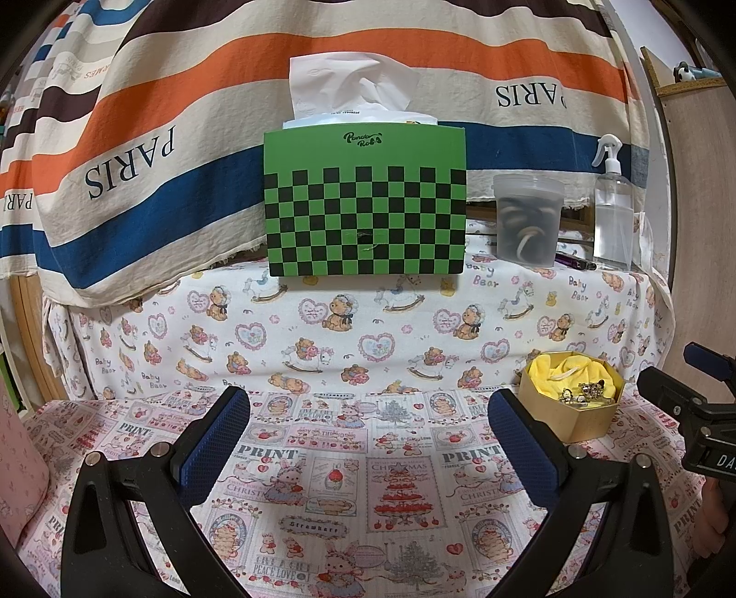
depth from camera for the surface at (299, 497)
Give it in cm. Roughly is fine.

roughly 17 centimeters

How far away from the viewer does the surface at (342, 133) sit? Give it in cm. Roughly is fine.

roughly 20 centimeters

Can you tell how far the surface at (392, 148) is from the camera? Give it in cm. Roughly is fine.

roughly 20 centimeters

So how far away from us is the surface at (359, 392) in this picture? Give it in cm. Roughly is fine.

roughly 31 centimeters

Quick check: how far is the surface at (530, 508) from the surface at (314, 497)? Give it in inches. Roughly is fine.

roughly 6 inches

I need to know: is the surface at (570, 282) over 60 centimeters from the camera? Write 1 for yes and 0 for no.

0

